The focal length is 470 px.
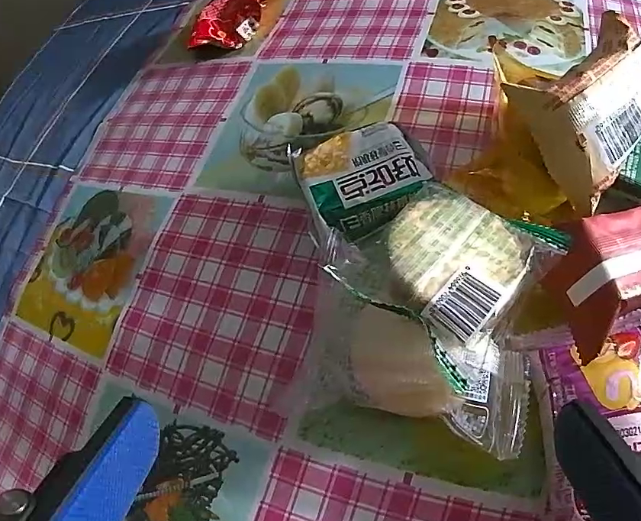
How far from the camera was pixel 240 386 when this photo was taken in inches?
8.88

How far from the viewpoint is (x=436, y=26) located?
305 millimetres

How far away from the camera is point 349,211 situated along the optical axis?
0.730 ft

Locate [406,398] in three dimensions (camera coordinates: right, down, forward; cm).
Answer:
(3.3, 5.3, 17.3)

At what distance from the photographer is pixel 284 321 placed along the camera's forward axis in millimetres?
235

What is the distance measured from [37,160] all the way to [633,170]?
473mm

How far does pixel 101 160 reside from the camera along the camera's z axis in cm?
34.9

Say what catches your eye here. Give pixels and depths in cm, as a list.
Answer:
- red box [616, 270]: 15.5 cm
- barcode [622, 131]: 16.5 cm
- green-and-white cracker packet [410, 217]: 16.6 cm
- purple packet [616, 393]: 14.1 cm

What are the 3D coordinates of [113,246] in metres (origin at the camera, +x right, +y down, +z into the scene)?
(-0.142, -0.010, 0.298)

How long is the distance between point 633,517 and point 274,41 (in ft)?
1.23

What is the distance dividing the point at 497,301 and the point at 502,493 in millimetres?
89

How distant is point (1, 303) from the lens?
31.3 centimetres

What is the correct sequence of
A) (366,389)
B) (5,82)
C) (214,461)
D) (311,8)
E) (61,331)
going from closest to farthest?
(366,389), (214,461), (61,331), (311,8), (5,82)

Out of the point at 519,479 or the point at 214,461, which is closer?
the point at 519,479

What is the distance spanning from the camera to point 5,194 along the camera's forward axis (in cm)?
38.1

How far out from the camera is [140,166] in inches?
12.87

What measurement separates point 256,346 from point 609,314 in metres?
0.17

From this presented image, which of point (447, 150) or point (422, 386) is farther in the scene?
point (447, 150)
